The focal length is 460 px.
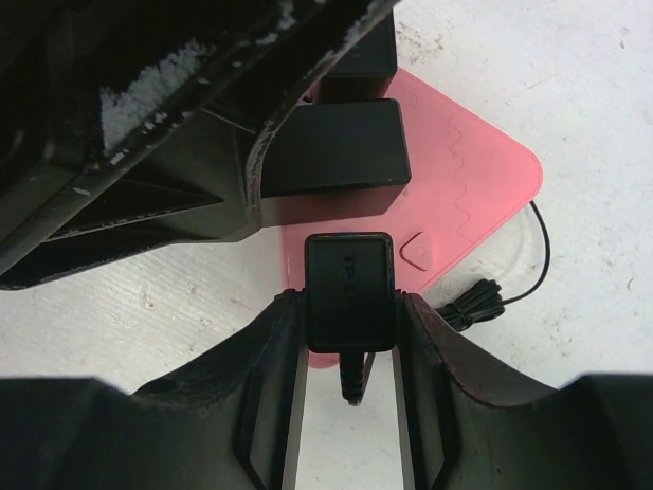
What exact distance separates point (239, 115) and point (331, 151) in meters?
0.07

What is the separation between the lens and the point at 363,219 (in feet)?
0.61

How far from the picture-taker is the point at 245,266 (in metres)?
0.23

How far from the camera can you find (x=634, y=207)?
256 mm

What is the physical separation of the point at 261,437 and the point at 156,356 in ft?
0.54

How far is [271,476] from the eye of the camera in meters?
0.09

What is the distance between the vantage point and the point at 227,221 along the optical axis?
0.14 metres

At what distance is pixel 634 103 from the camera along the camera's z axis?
250 mm

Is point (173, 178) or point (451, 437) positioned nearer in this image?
point (451, 437)

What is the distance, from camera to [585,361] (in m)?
0.26

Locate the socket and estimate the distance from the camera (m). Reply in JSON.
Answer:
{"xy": [476, 171], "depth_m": 0.193}

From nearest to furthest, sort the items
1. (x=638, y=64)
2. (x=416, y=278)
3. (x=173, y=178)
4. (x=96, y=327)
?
(x=173, y=178)
(x=416, y=278)
(x=96, y=327)
(x=638, y=64)

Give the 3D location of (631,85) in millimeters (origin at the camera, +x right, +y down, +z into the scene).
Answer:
(175, -92, 249)

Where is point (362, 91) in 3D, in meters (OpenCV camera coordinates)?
(0.012, -0.051, 0.153)

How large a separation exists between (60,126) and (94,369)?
0.643 feet

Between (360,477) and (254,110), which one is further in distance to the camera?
(360,477)

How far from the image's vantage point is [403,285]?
186mm

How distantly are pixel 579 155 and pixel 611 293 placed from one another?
8.5 centimetres
